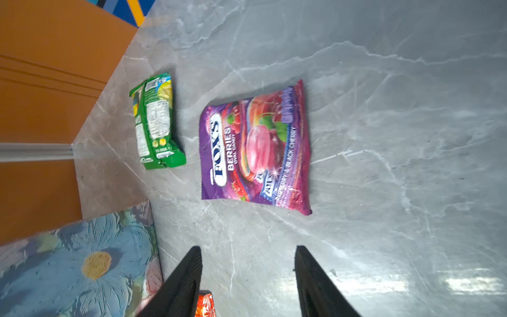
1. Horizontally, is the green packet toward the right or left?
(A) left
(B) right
(A) left
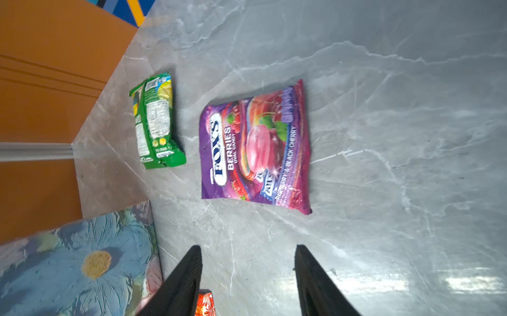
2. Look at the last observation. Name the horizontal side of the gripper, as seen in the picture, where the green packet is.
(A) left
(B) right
(A) left
